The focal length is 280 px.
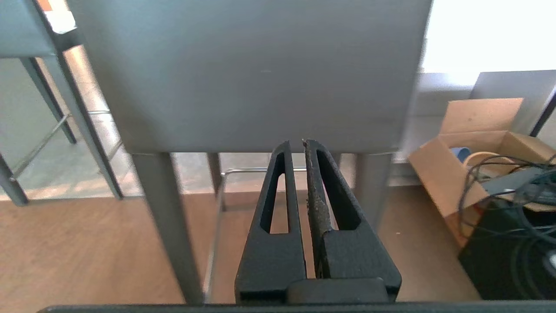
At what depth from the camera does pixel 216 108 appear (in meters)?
0.320

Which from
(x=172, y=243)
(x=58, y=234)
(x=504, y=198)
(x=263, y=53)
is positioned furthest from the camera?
(x=58, y=234)

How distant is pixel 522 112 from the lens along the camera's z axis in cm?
94.5

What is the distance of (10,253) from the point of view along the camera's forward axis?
0.843m

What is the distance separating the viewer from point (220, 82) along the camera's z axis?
0.301 m

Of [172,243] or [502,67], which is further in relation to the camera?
[502,67]

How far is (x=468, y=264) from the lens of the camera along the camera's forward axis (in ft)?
2.488

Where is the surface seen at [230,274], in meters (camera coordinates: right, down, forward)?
(-0.140, 0.333, 0.793)

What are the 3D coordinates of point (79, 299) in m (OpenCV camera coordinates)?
(-0.541, 0.381, 0.739)

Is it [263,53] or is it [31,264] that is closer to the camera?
[263,53]

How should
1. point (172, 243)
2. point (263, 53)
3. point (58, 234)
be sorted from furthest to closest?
point (58, 234) → point (172, 243) → point (263, 53)

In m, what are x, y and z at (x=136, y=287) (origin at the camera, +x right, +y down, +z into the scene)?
(-0.396, 0.356, 0.760)

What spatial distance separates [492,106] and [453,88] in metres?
0.334

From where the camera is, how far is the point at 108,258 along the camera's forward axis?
834 mm

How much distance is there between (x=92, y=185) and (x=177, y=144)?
38.08 inches

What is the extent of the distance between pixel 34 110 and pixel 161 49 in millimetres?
1448

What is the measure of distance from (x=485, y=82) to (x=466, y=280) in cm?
79.6

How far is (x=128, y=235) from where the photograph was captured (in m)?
0.896

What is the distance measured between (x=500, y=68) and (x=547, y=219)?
1.515 feet

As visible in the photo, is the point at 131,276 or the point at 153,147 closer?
the point at 153,147

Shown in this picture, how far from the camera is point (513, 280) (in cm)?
58.7

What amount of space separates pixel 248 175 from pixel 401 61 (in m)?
0.890

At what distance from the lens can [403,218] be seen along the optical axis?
0.943 m
